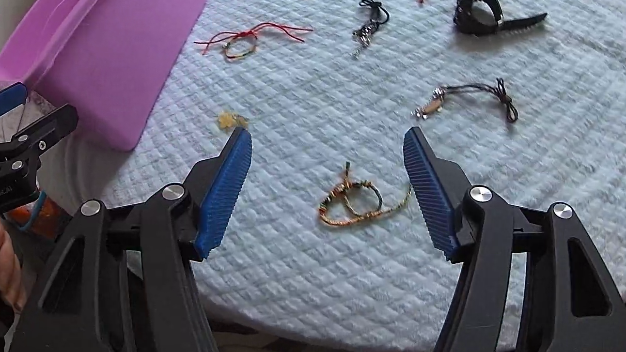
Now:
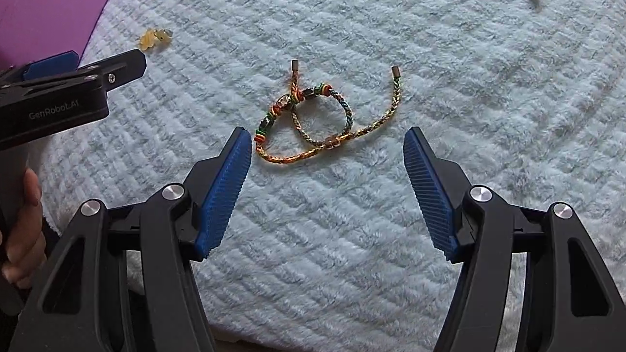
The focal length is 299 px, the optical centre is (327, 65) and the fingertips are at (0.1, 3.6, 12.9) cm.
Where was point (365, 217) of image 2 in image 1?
[383, 260]
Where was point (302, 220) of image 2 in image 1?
[345, 259]
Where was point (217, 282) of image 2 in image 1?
[282, 296]
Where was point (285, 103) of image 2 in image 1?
[341, 189]
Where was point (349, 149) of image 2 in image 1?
[378, 220]
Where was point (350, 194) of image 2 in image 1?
[376, 246]
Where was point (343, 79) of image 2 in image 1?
[378, 176]
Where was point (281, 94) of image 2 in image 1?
[337, 182]
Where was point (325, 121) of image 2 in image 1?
[365, 202]
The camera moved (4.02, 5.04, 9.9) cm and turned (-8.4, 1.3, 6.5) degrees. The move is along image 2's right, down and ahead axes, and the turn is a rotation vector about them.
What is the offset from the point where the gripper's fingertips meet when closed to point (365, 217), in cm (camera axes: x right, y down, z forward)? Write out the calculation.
In image 1: (383, 260)
Lens distortion: too large to triangulate
Depth ≈ 13.4 cm
Right of the camera ≈ 1.9 cm
Down from the camera ≈ 7.6 cm
From the fingertips = (right, down, depth) − fingertips = (1.9, 7.6, 13.4) − (0.1, 3.6, 12.9) = (1.8, 4.0, 0.5) cm
Between the fingers? no
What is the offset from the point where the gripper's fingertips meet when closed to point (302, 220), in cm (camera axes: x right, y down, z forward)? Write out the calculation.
In image 1: (345, 259)
Lens distortion: too large to triangulate
Depth ≈ 13.9 cm
Right of the camera ≈ -1.3 cm
Down from the camera ≈ 8.0 cm
From the fingertips = (right, down, depth) − fingertips = (-1.3, 8.0, 13.9) − (0.1, 3.6, 12.9) = (-1.4, 4.4, 1.0) cm
Between the fingers? no
